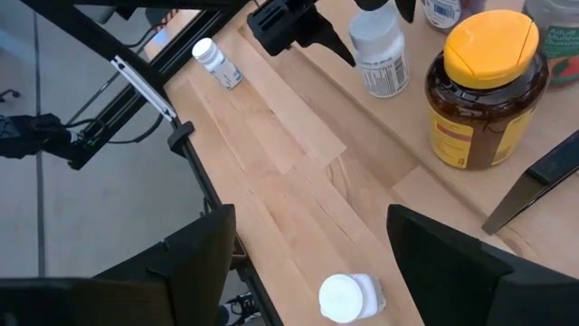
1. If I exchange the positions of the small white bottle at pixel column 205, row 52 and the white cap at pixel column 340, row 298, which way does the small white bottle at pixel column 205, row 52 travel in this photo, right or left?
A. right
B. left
A
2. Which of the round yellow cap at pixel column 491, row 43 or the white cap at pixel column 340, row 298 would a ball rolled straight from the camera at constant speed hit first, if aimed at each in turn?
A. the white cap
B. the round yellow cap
B
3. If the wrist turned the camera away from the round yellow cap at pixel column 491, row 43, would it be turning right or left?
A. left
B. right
A
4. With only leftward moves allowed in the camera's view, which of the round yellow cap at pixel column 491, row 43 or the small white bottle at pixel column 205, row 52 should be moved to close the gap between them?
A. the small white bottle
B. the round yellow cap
B
